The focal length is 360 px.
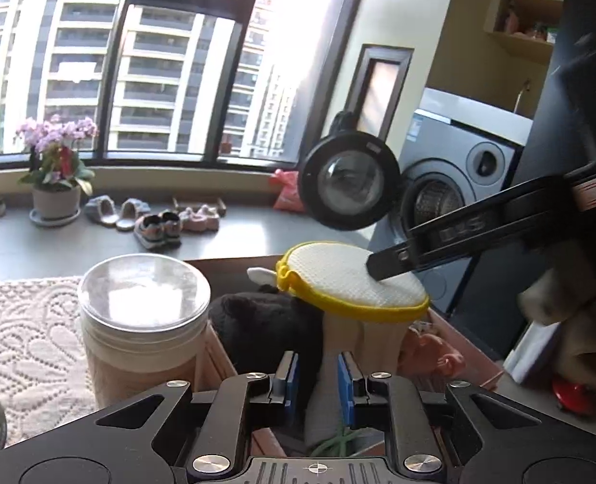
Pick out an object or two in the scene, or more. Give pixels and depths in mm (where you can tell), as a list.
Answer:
- clear lid (142, 321)
- cream embossed cloth (21, 340): 229 mm

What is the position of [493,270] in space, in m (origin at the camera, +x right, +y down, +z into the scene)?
(0.809, 0.106, 1.333)

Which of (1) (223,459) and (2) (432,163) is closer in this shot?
(1) (223,459)

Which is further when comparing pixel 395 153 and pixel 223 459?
pixel 395 153

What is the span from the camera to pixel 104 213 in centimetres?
164.8

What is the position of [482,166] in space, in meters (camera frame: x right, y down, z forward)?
(0.774, -0.334, 1.358)

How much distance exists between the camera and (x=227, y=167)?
7.362ft

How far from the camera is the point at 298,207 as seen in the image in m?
2.310

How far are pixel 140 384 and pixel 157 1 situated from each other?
6.881 ft

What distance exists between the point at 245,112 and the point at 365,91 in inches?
30.42

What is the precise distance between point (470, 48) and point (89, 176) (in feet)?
6.984

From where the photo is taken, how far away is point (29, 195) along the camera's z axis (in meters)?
1.520

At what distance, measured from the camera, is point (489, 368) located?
0.249 meters

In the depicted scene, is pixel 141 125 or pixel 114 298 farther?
pixel 141 125

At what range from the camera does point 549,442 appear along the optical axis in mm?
53

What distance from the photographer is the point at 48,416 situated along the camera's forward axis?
0.593 ft

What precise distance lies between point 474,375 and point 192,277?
23.1 cm

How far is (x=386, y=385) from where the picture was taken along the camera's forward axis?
9.3cm
